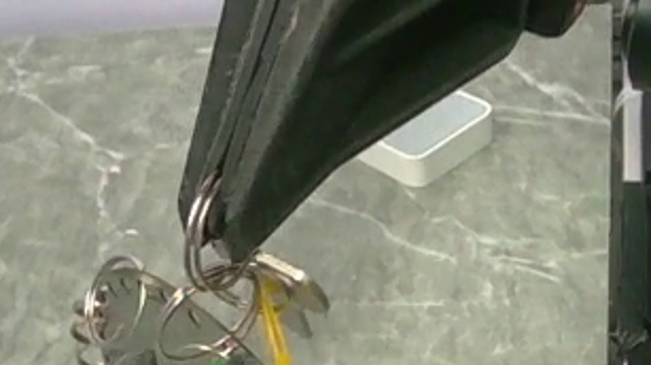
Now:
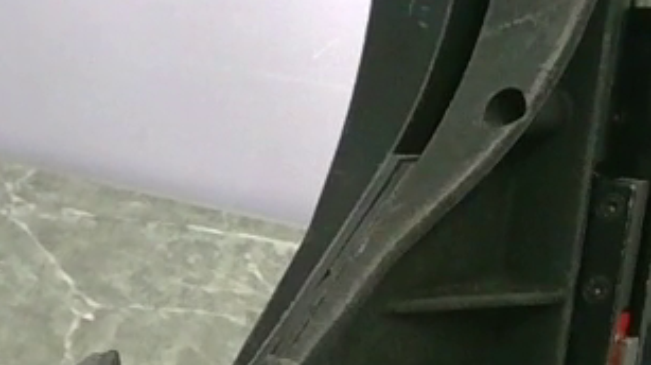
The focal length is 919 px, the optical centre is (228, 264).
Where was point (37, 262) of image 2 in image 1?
[54, 129]
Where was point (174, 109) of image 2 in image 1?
out of view
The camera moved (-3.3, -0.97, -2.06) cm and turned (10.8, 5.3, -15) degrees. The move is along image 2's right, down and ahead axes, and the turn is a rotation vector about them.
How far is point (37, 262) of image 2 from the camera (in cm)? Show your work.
In image 1: (54, 129)
Lens distortion: small
With the camera's turn undone = (54, 129) rotated by (-10.8, -5.3, 15) degrees = (-13, 249)
Parallax in x = -13 - 37 = -50 px
Pixels from centre = -13 - 228 = -241 px
Depth = (focal length * move right - pixels from centre * move ahead) / parallax = (919 * (-3.3) - (-241) * (-2.06)) / (-50) = (-3032.7 - 496.46) / (-50) = -3529.16 / (-50) = 70.6 cm
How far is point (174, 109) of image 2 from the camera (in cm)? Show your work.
In image 1: out of view, so can't triangulate
Depth: about 83.5 cm
